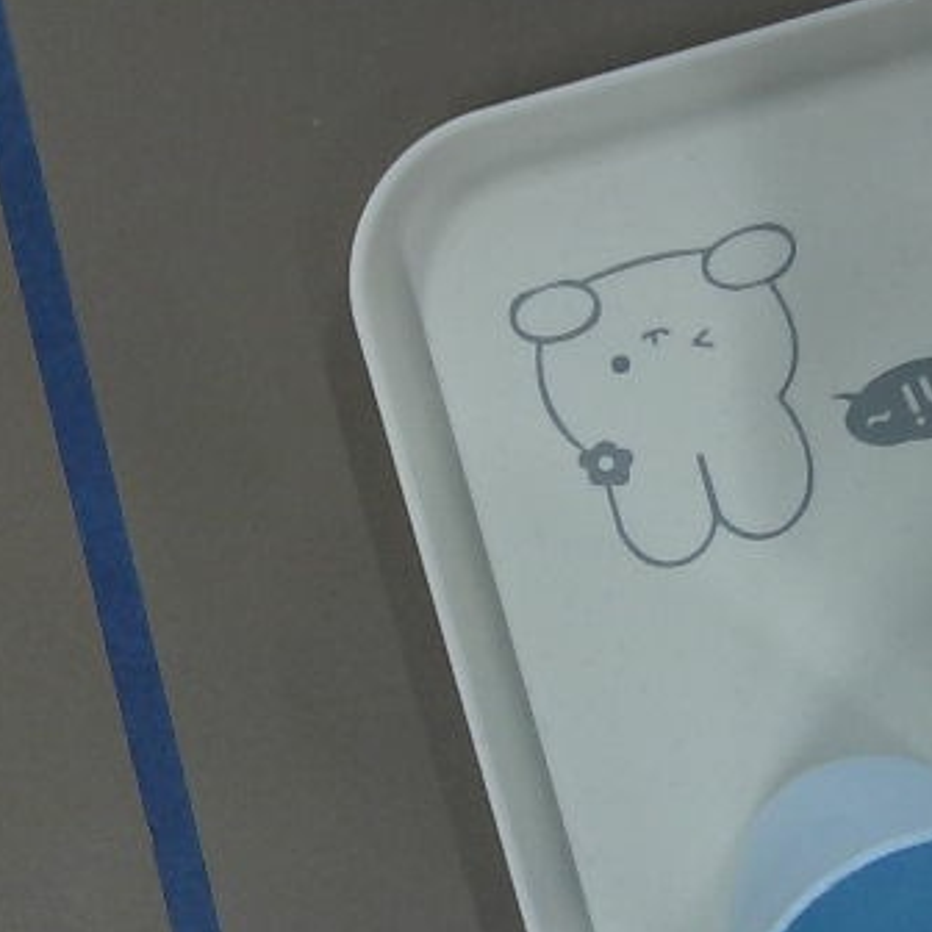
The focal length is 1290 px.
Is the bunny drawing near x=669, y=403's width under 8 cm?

Yes.

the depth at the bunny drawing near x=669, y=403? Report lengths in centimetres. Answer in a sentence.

The bunny drawing near x=669, y=403 has a depth from the camera of 26.5 cm.

